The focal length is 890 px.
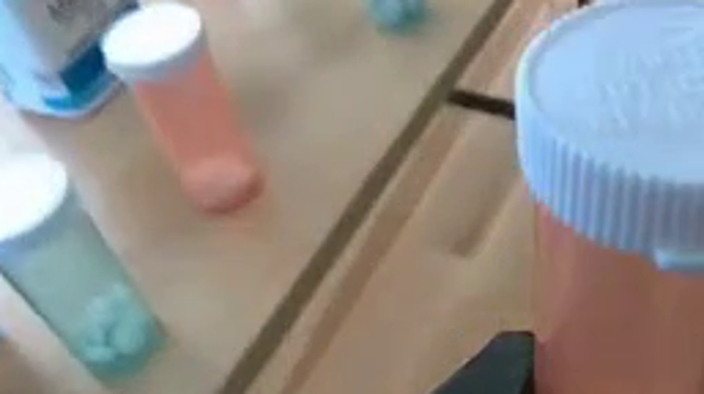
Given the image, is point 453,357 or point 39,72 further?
point 453,357

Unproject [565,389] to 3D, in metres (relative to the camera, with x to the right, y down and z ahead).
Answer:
(0.020, 0.018, 0.081)

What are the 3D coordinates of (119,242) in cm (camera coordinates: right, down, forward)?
(-6.8, 1.4, 29.2)

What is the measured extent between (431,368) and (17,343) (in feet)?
0.615

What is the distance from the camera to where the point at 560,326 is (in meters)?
0.077

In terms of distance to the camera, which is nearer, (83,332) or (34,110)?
(83,332)

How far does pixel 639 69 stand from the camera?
0.069 m

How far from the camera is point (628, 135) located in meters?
0.063

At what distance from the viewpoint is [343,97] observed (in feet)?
1.037

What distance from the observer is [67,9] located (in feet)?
1.036

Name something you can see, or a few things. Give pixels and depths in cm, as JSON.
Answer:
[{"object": "shelf", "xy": [360, 80], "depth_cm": 32.0}, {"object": "pink-orange translucent medicine bottle", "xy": [653, 283], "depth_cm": 6.6}]

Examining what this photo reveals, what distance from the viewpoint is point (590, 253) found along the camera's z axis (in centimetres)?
6.8

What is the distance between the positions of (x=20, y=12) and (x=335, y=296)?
0.199m

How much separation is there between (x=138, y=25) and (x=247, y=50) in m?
0.089

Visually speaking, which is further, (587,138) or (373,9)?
(373,9)

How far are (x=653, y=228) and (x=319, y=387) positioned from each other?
1.192 ft

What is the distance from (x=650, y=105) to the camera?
0.214 feet

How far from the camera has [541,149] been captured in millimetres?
67
